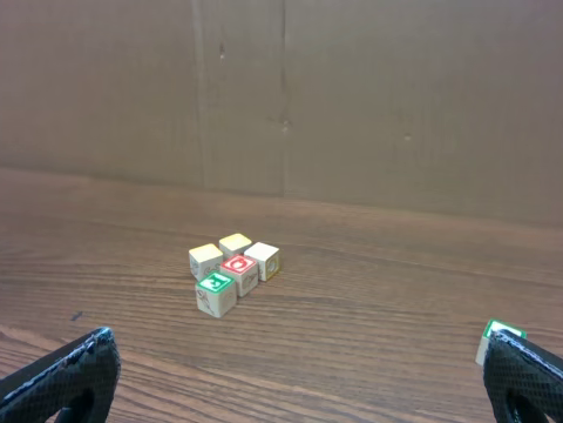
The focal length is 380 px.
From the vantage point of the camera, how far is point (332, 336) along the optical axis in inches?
13.99

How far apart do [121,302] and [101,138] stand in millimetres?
431

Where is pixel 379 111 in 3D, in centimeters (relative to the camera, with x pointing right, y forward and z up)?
(14.7, 56.1, 15.0)

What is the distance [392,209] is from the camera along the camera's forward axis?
605mm

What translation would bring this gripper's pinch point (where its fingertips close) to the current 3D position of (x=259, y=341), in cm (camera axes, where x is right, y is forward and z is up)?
(-2.4, 25.8, -8.5)

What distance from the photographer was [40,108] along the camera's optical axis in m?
0.744

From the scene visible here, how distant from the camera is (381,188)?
60.6 centimetres

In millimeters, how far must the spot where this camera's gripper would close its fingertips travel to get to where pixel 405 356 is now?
275

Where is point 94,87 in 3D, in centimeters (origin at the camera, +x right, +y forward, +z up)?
(-33.1, 68.7, 22.0)

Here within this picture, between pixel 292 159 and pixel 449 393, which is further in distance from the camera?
pixel 292 159

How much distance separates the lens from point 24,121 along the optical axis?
77.0cm

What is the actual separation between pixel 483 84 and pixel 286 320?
414 millimetres

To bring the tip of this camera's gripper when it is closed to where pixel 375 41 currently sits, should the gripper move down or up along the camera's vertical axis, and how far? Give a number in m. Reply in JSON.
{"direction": "up", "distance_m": 0.272}

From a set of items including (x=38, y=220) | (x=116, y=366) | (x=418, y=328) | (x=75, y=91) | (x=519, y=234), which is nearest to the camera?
(x=116, y=366)

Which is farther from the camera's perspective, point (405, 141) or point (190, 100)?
point (190, 100)

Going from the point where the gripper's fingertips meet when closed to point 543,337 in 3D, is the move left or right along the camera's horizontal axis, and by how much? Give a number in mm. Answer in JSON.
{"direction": "right", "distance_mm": 245}

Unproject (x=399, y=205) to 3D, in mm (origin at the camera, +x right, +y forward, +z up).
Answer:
(192, 608, 10)

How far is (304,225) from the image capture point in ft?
1.841

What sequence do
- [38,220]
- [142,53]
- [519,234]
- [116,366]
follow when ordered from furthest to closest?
1. [142,53]
2. [38,220]
3. [519,234]
4. [116,366]

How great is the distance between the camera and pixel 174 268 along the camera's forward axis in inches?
18.19

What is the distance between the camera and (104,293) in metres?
0.421

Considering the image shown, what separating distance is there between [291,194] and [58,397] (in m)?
0.587

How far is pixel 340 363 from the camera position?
1.070 ft

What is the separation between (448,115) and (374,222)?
0.187 metres

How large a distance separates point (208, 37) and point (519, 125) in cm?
47.6

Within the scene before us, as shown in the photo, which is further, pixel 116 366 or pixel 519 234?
pixel 519 234

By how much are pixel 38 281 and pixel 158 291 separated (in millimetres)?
143
